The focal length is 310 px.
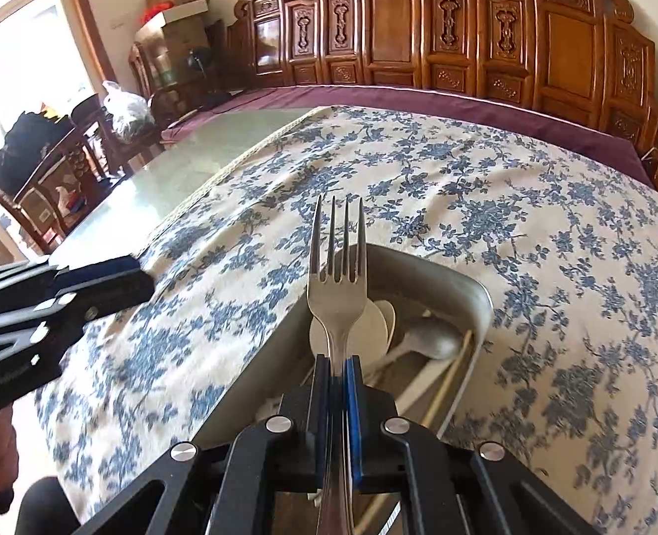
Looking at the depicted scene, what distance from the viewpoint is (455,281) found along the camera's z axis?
0.202 meters

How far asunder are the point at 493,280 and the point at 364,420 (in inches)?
8.82

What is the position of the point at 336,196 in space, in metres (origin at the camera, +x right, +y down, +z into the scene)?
(0.009, -0.089, 0.380)

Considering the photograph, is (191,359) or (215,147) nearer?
(191,359)

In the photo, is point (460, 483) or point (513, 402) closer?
point (460, 483)

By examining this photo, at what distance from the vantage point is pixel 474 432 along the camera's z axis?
0.171 metres

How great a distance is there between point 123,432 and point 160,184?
1.659 feet

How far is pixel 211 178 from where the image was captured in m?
0.498

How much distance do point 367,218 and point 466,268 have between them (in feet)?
0.399

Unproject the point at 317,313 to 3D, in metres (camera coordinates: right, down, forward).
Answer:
(-0.005, 0.020, 0.135)

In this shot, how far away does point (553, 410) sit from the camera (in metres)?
0.162

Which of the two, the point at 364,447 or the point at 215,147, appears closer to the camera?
the point at 364,447

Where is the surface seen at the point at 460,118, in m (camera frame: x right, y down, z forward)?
(0.380, -0.444, 0.765)

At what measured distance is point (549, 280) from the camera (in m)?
0.238

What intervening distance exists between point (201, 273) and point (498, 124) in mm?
867

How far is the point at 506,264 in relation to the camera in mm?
260

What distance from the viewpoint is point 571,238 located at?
26.6 centimetres

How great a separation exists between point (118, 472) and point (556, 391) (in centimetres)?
37.9

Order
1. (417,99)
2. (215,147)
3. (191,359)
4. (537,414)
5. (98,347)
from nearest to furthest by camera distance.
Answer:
(537,414)
(191,359)
(98,347)
(215,147)
(417,99)

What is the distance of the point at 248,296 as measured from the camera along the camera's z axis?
0.294 m

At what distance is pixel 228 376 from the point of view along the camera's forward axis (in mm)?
237

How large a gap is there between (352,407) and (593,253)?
1.098 feet

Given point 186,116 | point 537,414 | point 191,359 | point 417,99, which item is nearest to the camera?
point 537,414
